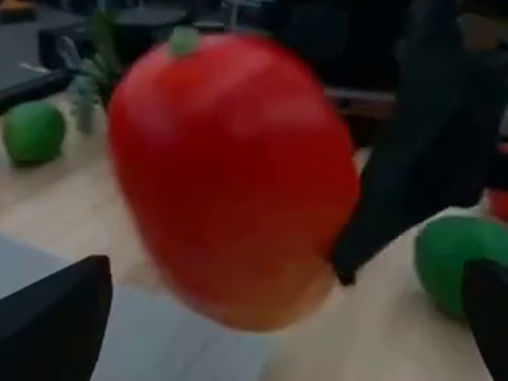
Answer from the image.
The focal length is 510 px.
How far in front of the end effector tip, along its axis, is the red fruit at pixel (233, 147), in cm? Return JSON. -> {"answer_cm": 0.7}
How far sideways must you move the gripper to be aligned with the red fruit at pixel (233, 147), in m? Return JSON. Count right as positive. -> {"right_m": -0.014}
